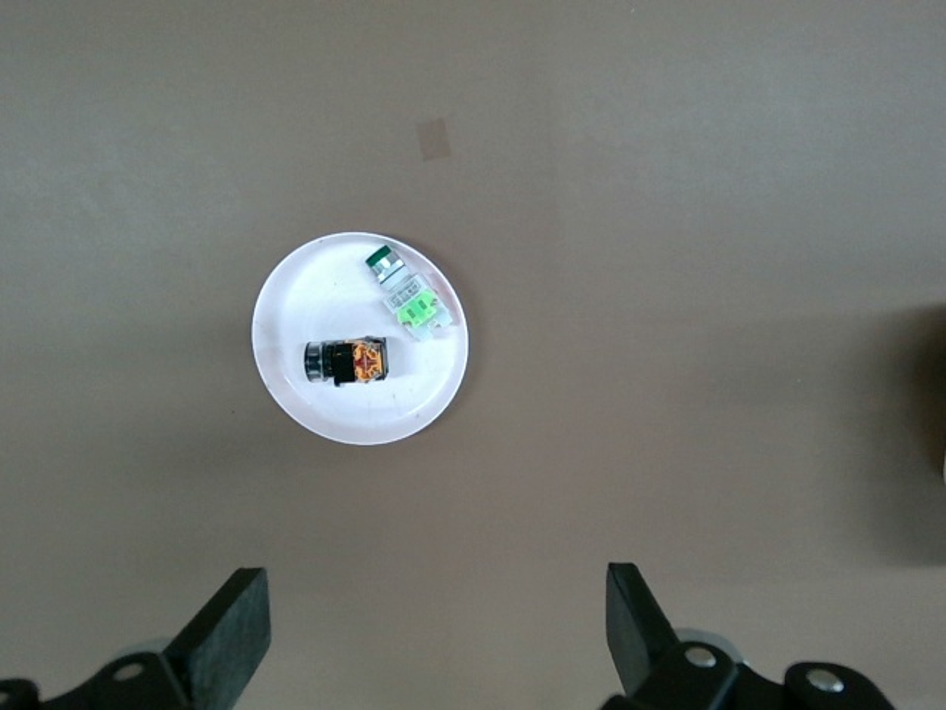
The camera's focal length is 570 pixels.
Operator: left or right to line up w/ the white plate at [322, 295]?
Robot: Confirmed: left.
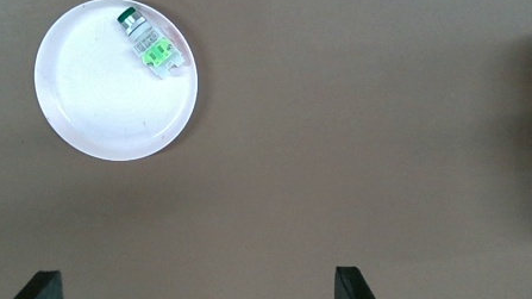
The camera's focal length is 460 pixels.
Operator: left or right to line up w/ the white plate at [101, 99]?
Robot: Confirmed: left.
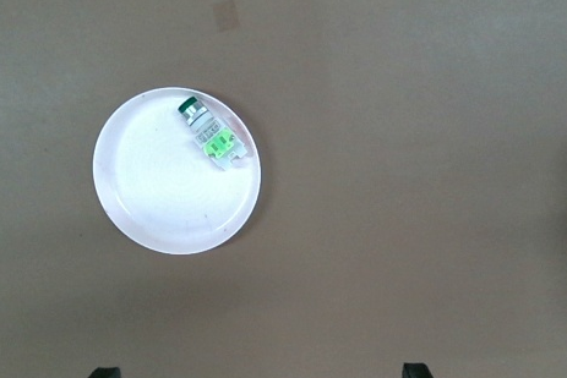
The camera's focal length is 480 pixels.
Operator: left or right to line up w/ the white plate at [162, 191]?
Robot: Confirmed: left.
